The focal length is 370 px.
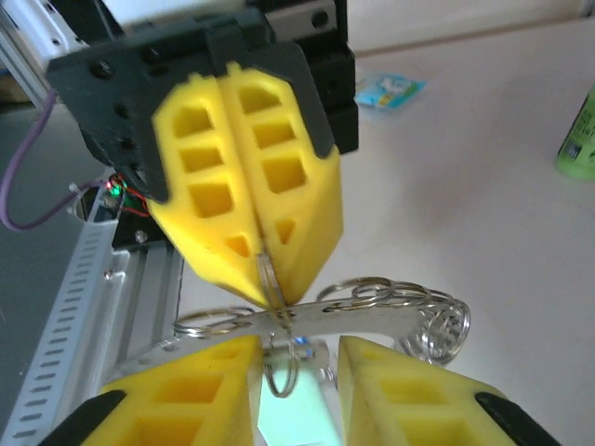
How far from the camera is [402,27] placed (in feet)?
2.17

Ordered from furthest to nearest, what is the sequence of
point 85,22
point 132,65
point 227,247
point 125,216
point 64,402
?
point 125,216 → point 64,402 → point 85,22 → point 132,65 → point 227,247

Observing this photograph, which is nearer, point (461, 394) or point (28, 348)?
point (461, 394)

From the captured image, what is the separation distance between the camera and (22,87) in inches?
25.26

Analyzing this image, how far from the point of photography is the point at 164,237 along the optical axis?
39.6cm

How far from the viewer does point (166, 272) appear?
37.5 centimetres

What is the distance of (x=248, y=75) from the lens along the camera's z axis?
10.4cm

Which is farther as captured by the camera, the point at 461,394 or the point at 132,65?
the point at 132,65

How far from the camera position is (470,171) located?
41.6 centimetres

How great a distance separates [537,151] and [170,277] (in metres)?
0.44

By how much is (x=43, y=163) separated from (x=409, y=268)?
21.34 inches

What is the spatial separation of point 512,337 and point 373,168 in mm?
233

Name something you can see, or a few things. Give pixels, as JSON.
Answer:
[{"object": "keyring", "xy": [391, 306]}, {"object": "dangling small ring", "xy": [291, 366]}]

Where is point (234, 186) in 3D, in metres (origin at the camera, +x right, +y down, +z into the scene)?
(-0.015, -0.009, 0.091)

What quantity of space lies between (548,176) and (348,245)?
23.7 cm

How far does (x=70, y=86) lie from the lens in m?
0.11

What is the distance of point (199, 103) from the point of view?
0.10m

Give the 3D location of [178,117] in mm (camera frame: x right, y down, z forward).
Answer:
(-32, -29, 100)
